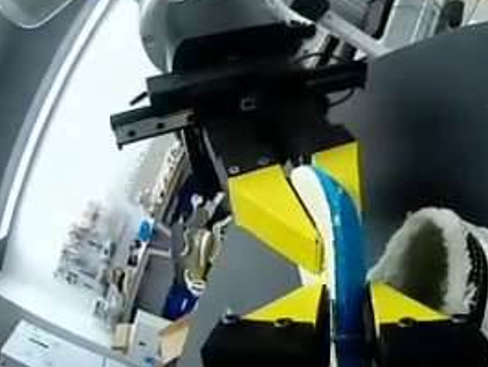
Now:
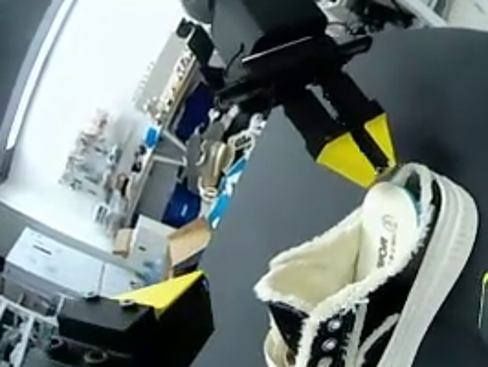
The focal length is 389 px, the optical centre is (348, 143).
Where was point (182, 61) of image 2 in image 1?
[172, 152]
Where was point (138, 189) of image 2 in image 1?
[135, 284]
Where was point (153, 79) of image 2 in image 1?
[144, 171]
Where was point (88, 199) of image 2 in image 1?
[85, 293]
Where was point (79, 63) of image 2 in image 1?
[69, 154]
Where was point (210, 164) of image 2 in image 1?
[195, 254]
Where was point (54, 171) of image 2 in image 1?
[48, 264]
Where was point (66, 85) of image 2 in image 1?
[57, 176]
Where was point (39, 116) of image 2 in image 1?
[31, 205]
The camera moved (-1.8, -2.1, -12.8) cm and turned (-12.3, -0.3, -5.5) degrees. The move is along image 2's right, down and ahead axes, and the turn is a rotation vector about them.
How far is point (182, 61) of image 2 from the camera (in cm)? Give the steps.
Match in image 1: (172, 152)
Lens distortion: too large to triangulate
Depth ~ 405.9 cm
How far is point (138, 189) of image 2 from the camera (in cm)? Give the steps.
Match in image 1: (135, 284)
Lens distortion: too large to triangulate
Depth ~ 421.2 cm
